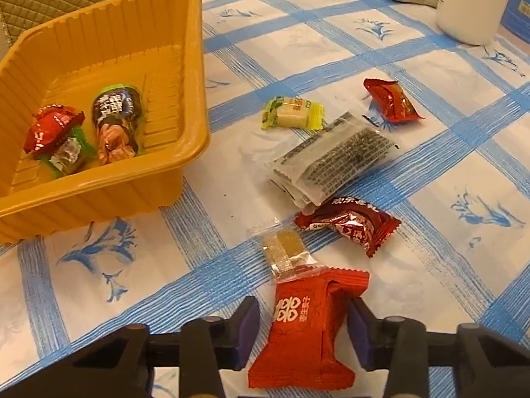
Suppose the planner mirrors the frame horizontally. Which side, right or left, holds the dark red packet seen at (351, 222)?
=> left
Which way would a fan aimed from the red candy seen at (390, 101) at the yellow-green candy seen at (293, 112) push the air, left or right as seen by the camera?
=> left
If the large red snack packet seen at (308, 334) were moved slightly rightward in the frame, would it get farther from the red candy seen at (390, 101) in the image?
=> no
